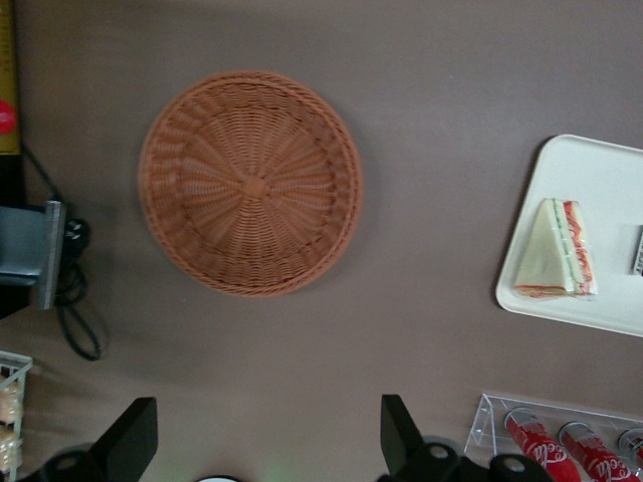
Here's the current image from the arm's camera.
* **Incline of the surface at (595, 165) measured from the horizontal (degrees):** 0 deg
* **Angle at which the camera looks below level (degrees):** 78 deg
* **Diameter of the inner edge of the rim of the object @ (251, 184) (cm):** 27.3 cm
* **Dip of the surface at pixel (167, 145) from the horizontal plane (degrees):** 50 deg
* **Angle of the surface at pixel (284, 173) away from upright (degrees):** 89 deg
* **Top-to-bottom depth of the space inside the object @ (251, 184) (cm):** 4.1 cm
